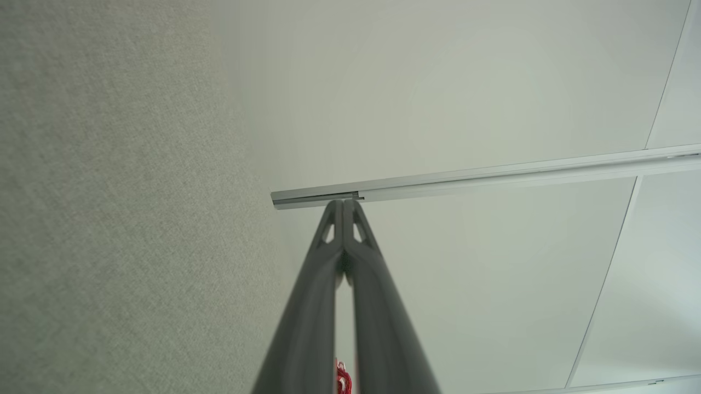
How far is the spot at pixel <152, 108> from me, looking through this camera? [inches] 8.0 in
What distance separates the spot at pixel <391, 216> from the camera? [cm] 77.3 cm
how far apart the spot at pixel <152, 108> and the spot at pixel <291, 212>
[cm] 56.6 cm
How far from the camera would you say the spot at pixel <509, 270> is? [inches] 32.4 in
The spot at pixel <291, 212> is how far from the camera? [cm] 75.5 cm
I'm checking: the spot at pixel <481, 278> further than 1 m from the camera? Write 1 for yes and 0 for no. 0
